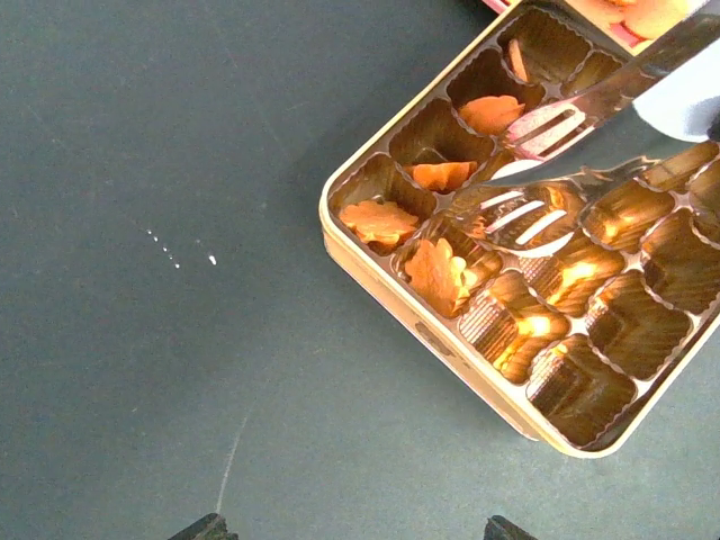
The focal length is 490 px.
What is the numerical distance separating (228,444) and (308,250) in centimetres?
11.7

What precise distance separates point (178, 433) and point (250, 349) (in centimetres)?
5.9

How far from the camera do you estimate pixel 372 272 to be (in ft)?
0.772

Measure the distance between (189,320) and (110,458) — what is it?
8.4 centimetres

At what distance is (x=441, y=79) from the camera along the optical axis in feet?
0.811

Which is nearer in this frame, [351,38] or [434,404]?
[434,404]

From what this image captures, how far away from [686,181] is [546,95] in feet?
0.294

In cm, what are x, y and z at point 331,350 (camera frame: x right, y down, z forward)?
(-1.6, 4.5, 27.6)

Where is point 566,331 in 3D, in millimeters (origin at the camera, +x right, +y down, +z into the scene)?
(97, 29, 230)

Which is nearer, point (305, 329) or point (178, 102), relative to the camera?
point (305, 329)

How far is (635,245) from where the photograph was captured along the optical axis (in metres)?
0.244

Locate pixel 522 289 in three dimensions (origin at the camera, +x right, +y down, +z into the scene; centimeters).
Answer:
(8.0, 1.0, 24.2)

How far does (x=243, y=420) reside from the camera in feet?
0.875

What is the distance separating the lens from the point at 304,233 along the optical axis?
28.9 centimetres

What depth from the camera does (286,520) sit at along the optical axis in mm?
258

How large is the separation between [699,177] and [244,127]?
259 mm

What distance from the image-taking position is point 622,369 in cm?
25.0

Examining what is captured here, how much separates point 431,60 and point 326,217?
5.90 inches

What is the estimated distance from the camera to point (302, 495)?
0.854 feet

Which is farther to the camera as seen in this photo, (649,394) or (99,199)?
(99,199)

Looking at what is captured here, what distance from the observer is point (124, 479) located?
259 millimetres

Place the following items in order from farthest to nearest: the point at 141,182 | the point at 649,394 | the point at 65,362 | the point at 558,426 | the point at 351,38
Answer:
the point at 351,38
the point at 141,182
the point at 65,362
the point at 558,426
the point at 649,394

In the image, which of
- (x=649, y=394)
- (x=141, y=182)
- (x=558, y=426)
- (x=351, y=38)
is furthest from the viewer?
(x=351, y=38)
